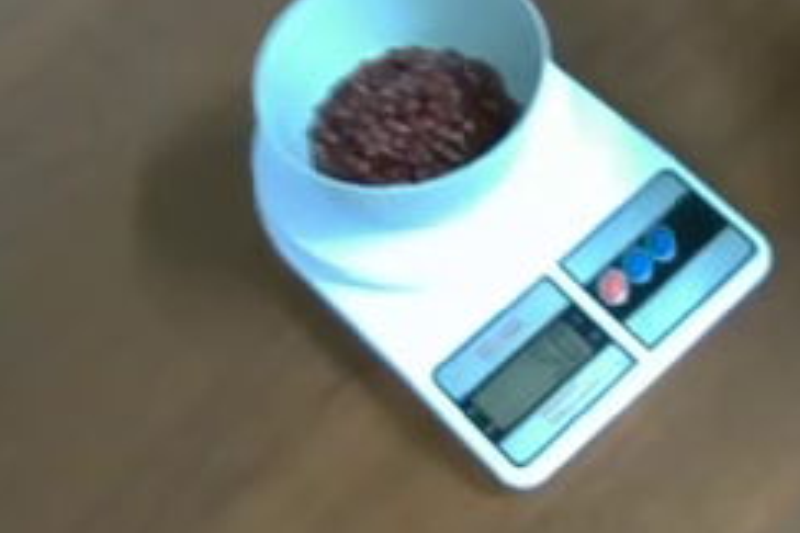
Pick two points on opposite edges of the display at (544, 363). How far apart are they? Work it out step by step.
Real size ≈ 5.5 cm
Endpoints: (482, 419), (580, 332)
Apparent size = √((580 - 482)² + (419 - 332)²) = 131 px
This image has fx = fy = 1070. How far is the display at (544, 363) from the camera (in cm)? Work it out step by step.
Depth = focal length × real size / apparent size = 1070 × 5.5 / 131 = 44.9 cm
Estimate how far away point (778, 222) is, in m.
0.476
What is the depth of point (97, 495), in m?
0.462
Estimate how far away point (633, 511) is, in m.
0.430
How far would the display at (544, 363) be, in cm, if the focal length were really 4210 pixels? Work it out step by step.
Depth = focal length × real size / apparent size = 4210 × 5.5 / 131 = 176.8 cm
